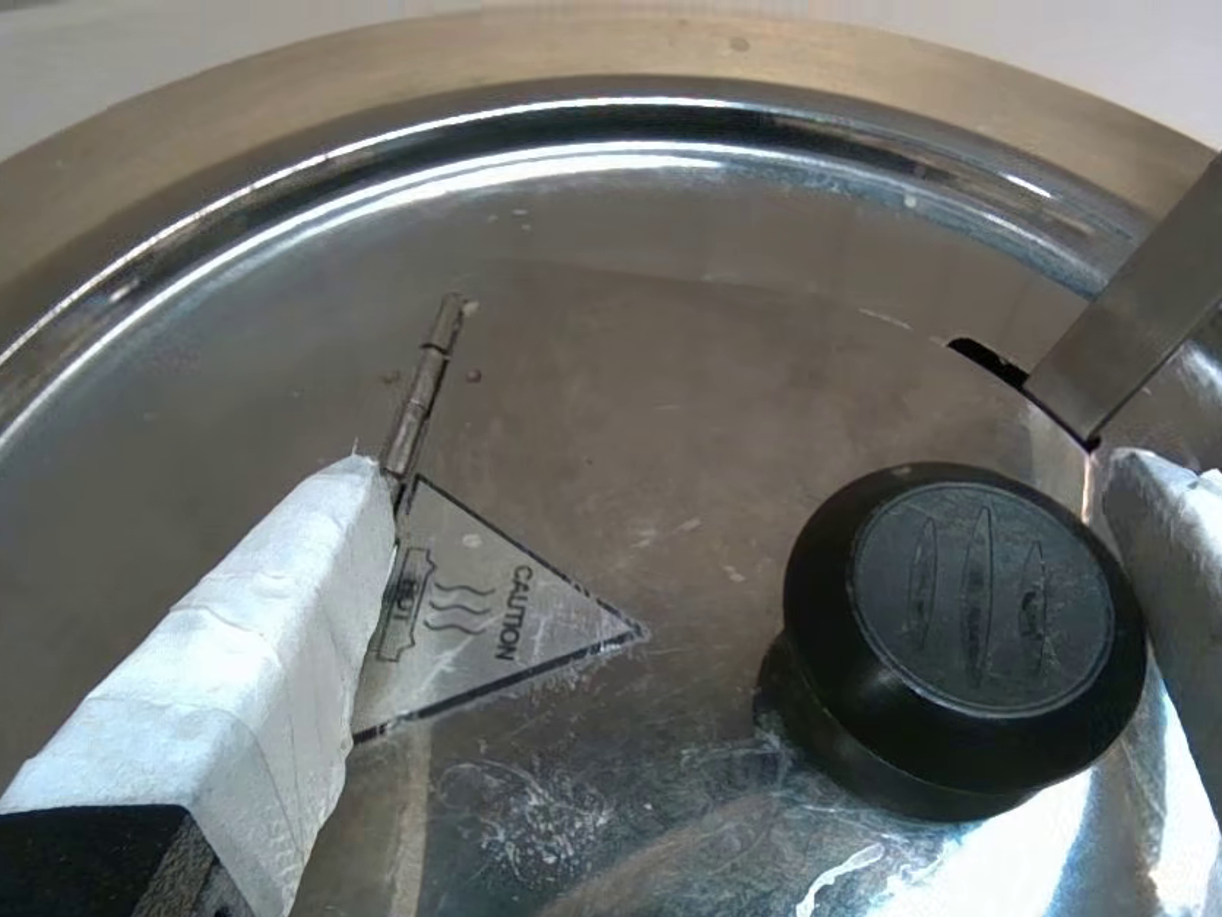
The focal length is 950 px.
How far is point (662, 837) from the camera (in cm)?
12.6
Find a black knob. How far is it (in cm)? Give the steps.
Location: (956, 660)
Edge pixels: (784, 608), (1142, 683)
Span in pixels = √((1142 − 784)² + (683 − 608)²) = 366 px
Real span ≈ 4.4 cm
Distance = focal length × real span / span in pixels = 950 × 4.4 / 366 = 11.4 cm
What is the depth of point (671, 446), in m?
0.16
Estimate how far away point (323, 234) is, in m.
0.18
